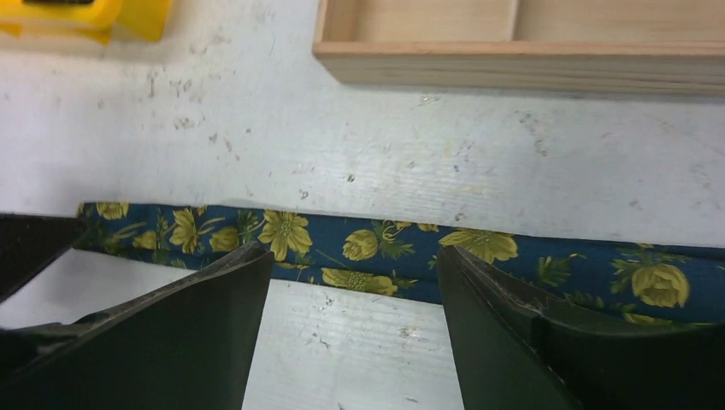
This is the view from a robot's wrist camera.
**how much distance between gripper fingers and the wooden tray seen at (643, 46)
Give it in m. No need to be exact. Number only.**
0.16

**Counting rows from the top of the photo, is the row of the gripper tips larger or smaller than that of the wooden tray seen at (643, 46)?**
larger

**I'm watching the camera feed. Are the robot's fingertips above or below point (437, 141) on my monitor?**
below

